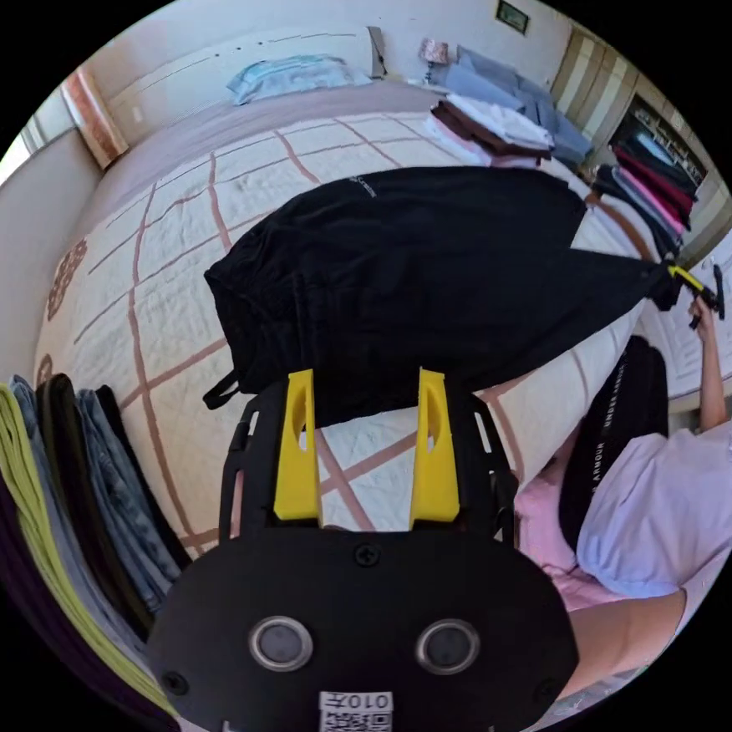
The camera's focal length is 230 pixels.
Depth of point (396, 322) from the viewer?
0.233 metres

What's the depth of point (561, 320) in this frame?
0.271 metres

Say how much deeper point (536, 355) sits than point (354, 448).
0.044 metres

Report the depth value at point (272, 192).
0.317 metres

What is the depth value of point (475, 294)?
0.261 metres

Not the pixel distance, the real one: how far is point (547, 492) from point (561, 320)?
0.408 metres

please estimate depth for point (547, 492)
0.401 metres

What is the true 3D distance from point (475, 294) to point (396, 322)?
0.114 metres

